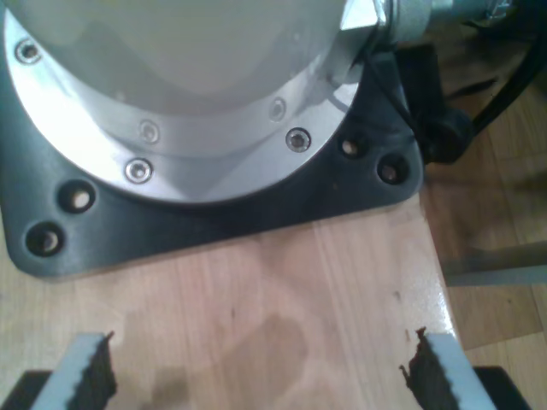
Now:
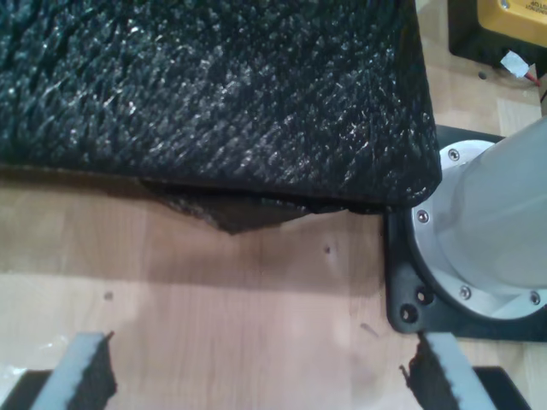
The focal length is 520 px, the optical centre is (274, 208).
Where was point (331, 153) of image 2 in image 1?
out of view
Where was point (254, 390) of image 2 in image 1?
out of view
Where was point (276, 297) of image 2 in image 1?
out of view
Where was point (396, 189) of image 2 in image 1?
out of view
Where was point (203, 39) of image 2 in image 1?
out of view
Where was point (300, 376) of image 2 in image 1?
out of view
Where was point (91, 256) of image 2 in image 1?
out of view
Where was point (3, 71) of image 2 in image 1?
out of view
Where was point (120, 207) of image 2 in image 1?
out of view
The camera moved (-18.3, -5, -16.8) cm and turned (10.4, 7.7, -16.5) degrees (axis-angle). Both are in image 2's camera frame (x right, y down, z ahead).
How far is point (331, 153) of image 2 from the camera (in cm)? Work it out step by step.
Same point in image 1: out of view, so can't triangulate
Estimated depth ≈ 23.4 cm
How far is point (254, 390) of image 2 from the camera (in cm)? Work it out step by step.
Same point in image 1: out of view, so can't triangulate
Estimated depth ≈ 28.9 cm
